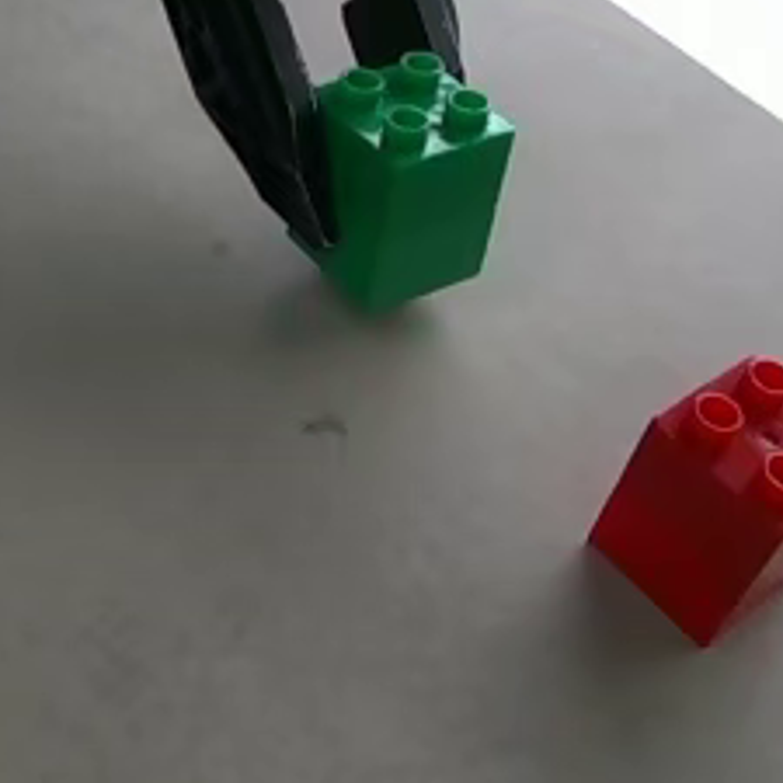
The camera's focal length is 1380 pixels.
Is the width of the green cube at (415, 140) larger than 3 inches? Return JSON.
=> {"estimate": false}
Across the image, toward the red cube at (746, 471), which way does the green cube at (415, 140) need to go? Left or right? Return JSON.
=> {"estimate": "right"}
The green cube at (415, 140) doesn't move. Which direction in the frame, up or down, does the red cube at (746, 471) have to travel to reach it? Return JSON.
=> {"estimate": "up"}
